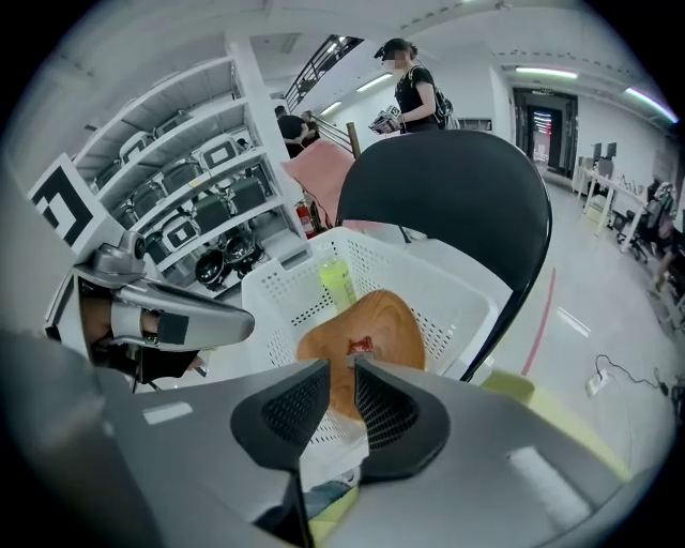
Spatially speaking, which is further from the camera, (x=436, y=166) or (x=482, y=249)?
(x=436, y=166)

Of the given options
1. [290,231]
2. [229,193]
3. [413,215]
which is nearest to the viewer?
[413,215]

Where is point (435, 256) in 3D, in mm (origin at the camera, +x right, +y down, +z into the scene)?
(700, -175, 1130)

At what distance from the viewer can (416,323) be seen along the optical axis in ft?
0.862

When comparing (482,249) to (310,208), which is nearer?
(482,249)

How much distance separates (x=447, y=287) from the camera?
0.610 ft

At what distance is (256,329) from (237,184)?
134.3 cm

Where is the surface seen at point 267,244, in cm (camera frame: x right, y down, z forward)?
(-85.1, -38.9, 169.3)

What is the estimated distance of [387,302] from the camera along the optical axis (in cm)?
32.6

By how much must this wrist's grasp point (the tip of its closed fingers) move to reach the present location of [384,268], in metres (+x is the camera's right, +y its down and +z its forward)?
(0.084, -0.074, 0.188)

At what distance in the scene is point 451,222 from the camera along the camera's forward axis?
21.1cm

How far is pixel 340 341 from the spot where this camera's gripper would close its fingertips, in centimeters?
26.1

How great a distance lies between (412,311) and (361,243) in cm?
16.7

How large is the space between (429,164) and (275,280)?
374 millimetres

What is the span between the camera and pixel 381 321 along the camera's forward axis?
13.43 inches

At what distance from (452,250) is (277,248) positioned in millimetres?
1552

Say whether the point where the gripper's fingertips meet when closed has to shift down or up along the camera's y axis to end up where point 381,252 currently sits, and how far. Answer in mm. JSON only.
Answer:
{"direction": "up", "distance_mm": 101}

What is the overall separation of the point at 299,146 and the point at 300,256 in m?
2.091

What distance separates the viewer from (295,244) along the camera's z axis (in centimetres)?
147.1

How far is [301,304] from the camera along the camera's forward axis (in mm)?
408

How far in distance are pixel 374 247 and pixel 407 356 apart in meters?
0.208

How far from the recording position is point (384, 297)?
327mm

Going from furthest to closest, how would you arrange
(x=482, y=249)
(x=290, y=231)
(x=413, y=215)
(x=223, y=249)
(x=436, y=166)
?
(x=290, y=231) > (x=223, y=249) > (x=413, y=215) > (x=436, y=166) > (x=482, y=249)

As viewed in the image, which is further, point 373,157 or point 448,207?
point 373,157

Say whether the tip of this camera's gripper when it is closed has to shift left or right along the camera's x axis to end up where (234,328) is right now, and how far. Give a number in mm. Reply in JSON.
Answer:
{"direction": "left", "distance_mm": 76}

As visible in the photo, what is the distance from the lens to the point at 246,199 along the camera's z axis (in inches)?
43.52

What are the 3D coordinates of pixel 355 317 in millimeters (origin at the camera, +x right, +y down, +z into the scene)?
(29, 86, 360)
